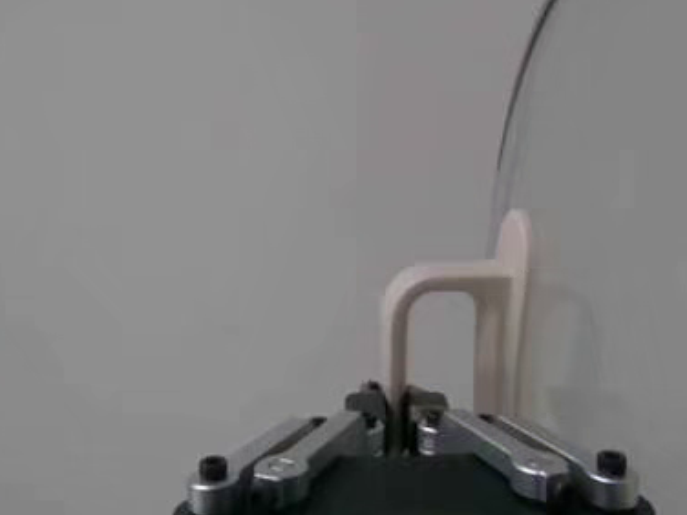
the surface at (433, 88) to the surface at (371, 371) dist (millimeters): 251
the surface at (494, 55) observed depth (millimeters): 481
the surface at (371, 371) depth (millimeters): 542
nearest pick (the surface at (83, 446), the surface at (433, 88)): surface at (433, 88)
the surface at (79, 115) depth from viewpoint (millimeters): 533
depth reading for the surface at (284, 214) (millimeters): 525
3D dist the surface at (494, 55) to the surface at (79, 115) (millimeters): 360
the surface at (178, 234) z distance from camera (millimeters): 541
